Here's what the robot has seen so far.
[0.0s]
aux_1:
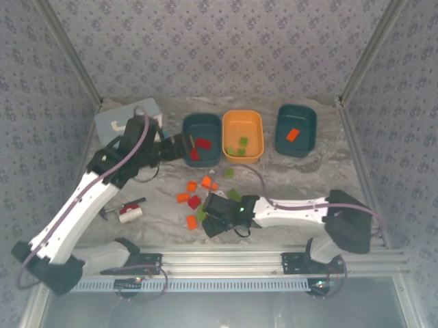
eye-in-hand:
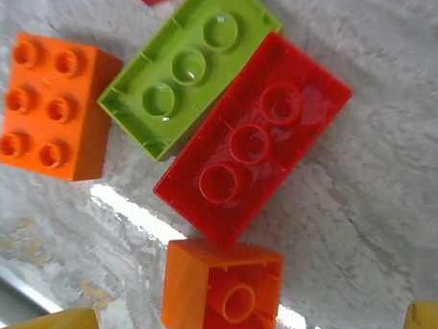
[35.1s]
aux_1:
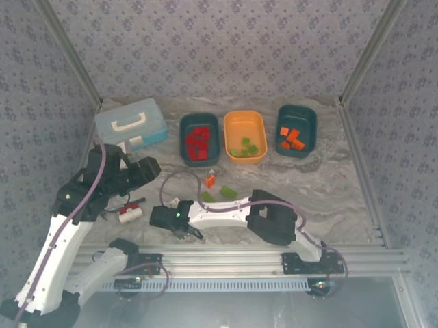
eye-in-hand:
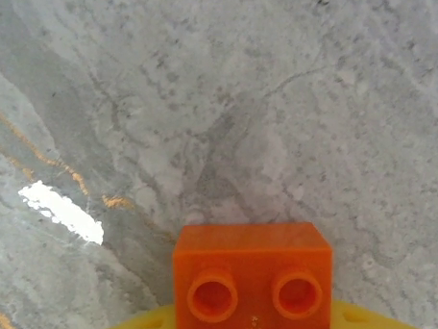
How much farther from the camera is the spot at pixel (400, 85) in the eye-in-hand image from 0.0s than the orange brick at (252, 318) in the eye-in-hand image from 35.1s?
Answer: 0.058 m
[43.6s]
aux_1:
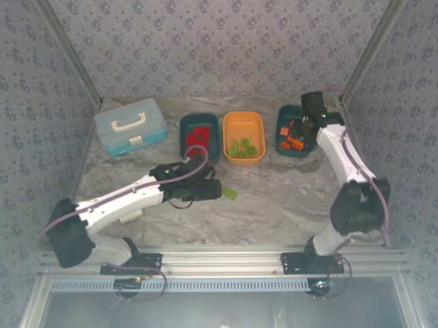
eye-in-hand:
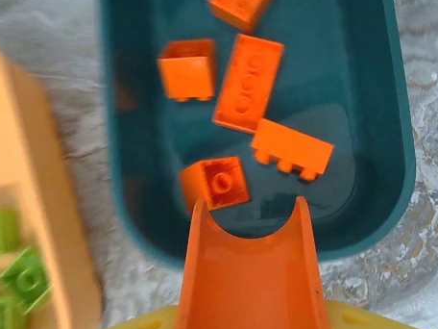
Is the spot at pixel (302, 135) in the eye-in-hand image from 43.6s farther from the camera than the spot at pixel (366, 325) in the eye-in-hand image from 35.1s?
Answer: yep
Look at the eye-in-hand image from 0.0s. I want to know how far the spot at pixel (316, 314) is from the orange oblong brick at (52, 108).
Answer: about 0.121 m
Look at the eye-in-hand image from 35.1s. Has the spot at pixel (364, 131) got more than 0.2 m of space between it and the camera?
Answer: nope
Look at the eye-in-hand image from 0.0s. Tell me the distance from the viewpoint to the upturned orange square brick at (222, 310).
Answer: about 0.119 m
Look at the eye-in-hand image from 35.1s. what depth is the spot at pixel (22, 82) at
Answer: about 0.087 m
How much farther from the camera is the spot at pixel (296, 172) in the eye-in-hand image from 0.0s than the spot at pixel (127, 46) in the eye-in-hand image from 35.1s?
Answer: 0.049 m
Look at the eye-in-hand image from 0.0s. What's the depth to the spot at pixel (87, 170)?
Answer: about 0.144 m
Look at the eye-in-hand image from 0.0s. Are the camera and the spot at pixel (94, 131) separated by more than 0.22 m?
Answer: nope
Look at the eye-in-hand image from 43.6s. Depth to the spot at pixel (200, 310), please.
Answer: about 0.083 m
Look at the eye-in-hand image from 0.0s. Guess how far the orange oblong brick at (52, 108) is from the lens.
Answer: about 0.135 m
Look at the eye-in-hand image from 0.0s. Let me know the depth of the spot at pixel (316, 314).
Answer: about 0.136 m
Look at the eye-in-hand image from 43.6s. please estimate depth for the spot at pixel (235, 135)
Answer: about 0.267 m
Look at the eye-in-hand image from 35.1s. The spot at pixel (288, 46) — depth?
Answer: about 0.088 m
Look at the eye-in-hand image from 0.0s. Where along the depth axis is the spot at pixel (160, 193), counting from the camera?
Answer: about 0.123 m
